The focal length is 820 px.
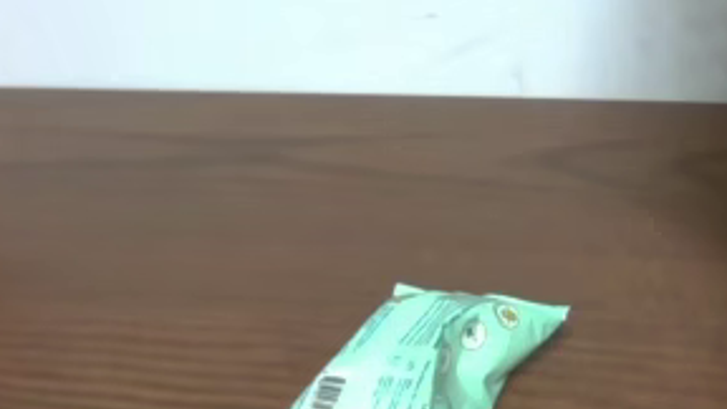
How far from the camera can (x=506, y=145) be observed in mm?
551

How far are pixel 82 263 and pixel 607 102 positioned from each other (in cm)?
36.6

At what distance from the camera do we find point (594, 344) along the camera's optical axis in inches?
14.36

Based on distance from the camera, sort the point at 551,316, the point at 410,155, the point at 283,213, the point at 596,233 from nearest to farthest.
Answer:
1. the point at 551,316
2. the point at 596,233
3. the point at 283,213
4. the point at 410,155

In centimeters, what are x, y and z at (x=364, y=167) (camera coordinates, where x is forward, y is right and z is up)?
(54.6, 0.3, 2.3)

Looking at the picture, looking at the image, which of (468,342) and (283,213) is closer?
(468,342)

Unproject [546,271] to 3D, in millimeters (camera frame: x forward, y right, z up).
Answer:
(420, 96, -35)

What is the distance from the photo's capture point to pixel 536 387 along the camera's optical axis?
13.65 inches

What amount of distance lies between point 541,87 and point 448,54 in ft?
0.239

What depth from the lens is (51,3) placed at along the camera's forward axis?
26.90 inches

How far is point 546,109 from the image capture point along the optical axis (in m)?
0.594

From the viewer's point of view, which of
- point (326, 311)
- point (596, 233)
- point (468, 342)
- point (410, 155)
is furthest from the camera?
point (410, 155)

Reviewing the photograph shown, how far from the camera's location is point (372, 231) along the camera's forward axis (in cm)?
47.6

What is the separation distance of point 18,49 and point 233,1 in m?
0.186

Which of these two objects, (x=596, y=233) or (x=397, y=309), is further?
(x=596, y=233)

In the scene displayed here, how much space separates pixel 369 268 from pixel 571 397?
14.3 cm

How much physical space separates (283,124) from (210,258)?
0.169m

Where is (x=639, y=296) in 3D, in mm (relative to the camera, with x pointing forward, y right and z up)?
(392, 138, -45)

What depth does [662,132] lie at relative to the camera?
547mm

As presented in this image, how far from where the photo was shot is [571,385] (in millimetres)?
344

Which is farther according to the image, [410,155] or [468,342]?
[410,155]

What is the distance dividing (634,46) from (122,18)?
0.382m

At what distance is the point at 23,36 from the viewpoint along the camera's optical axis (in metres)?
0.705
